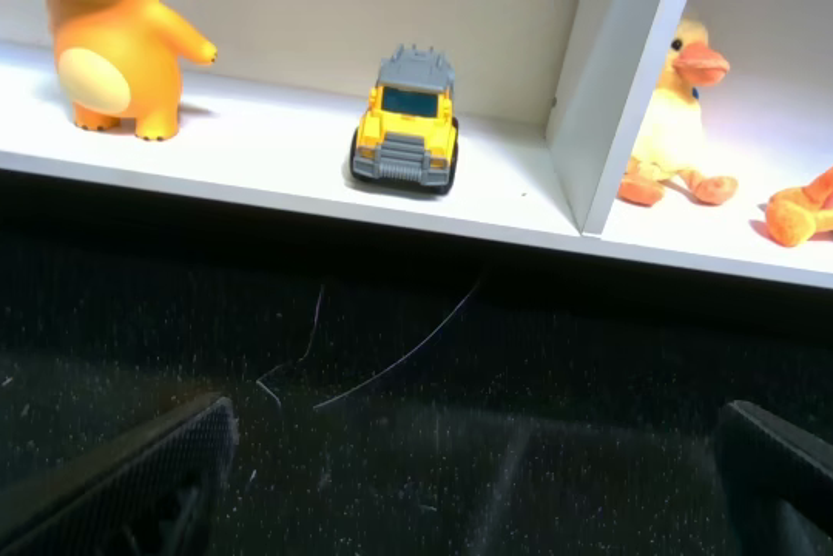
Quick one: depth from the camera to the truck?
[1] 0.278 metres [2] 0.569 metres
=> 1
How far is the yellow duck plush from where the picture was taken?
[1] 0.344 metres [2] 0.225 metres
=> 1
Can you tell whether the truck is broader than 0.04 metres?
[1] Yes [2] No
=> 1
